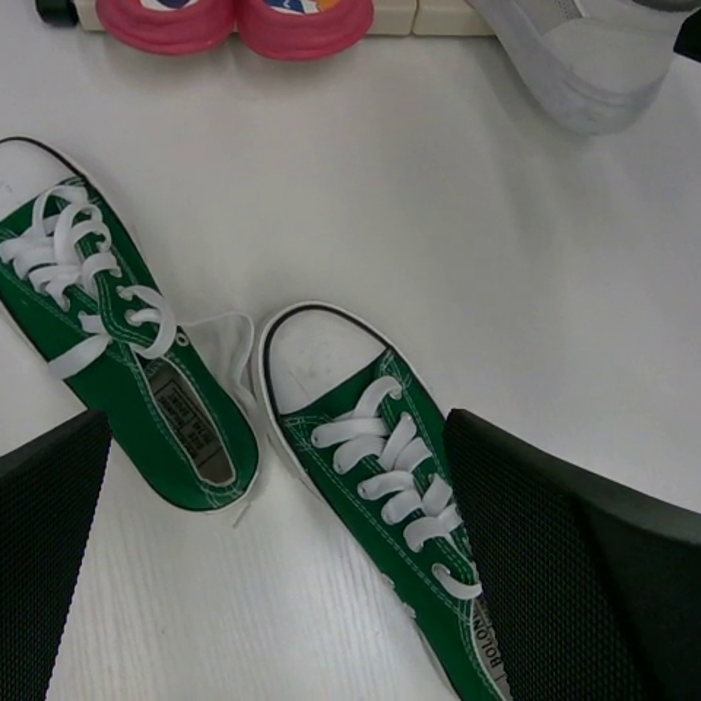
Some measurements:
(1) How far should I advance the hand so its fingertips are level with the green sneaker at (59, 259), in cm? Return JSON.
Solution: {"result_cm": 14.6}
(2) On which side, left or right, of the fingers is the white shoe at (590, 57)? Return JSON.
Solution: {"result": "right"}
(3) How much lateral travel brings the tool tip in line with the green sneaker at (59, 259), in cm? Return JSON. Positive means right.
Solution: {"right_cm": -11.4}
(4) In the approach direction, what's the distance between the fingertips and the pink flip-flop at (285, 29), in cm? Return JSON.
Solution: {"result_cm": 27.6}
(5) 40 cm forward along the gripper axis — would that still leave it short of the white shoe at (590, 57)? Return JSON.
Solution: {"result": false}
